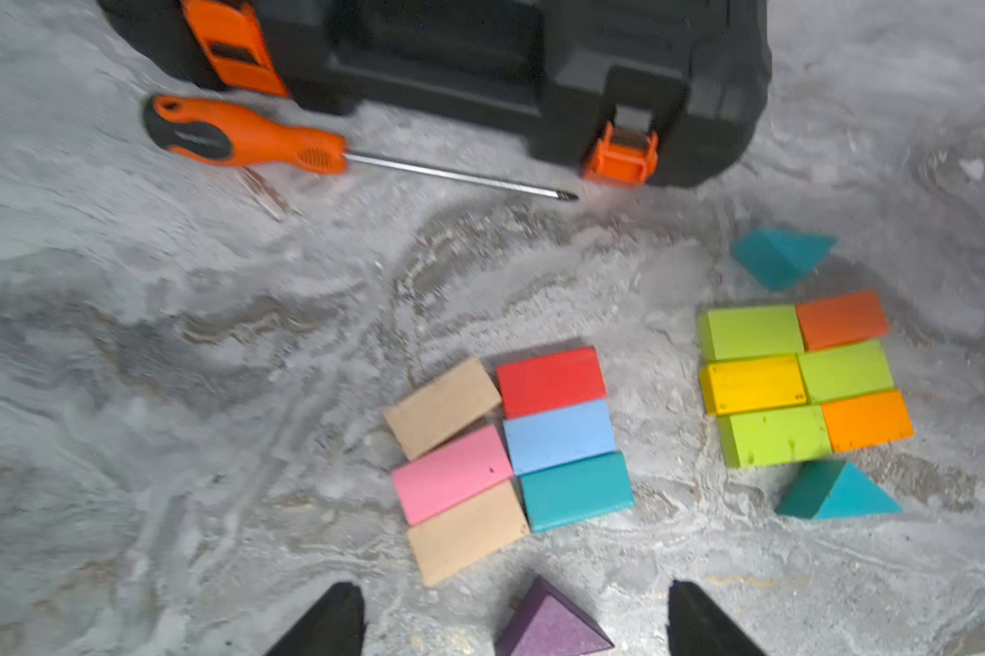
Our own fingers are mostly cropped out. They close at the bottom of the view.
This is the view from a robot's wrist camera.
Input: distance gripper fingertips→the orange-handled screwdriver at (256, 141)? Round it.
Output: 0.28 m in a straight line.
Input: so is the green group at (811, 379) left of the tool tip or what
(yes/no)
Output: No.
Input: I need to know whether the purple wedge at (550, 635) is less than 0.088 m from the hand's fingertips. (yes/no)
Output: No.
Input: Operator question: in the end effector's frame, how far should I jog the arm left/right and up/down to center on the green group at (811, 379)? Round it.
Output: To line the gripper up with the green group at (811, 379) in its own frame, it should move 0.18 m right and 0.04 m down.
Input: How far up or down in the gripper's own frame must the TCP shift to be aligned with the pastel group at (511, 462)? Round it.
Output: The up/down move of the end effector in its own frame that lines it up with the pastel group at (511, 462) is 0.07 m down.
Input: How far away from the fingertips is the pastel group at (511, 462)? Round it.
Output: roughly 0.15 m
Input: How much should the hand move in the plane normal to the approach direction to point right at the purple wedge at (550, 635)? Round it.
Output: In the gripper frame, pointing the fingers straight at the purple wedge at (550, 635) calls for a shift of 0.02 m right and 0.12 m down.
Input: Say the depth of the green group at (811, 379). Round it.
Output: The green group at (811, 379) sits about 0.27 m away.
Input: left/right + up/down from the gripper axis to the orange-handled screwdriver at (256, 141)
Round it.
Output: To center the orange-handled screwdriver at (256, 141) on the tool axis, the gripper moves 0.15 m left and 0.08 m up.
